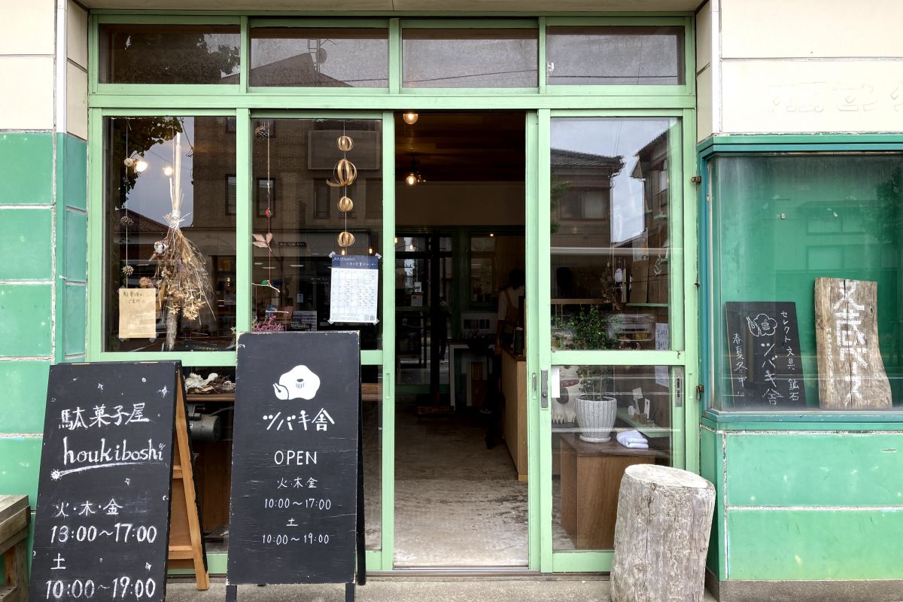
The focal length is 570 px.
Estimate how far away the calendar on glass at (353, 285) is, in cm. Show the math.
Endpoints: (353, 255), (353, 324)
Real size ≈ 38.4 cm
Size in pixels = 324 − 255 = 69 px
Distance = focal length × real size ÷ size in pixels = 570 × 38.4 ÷ 69 = 317.2 cm
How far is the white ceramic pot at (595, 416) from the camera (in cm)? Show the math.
Endpoints: (595, 395), (595, 443)
Real size ≈ 26.4 cm
Size in pixels = 443 − 395 = 48 px
Distance = focal length × real size ÷ size in pixels = 570 × 26.4 ÷ 48 = 313.5 cm
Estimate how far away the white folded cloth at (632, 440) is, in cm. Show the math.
Endpoints: (616, 439), (647, 439)
Real size ≈ 17.2 cm
Size in pixels = 647 − 616 = 31 px
Distance = focal length × real size ÷ size in pixels = 570 × 17.2 ÷ 31 = 316.3 cm
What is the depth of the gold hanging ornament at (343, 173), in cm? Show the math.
Endpoints: (347, 159), (332, 186)
Real size ≈ 17.5 cm
Size in pixels = √((347 − 332)² + (186 − 159)²) = 31 px
Distance = focal length × real size ÷ size in pixels = 570 × 17.5 ÷ 31 = 321.8 cm
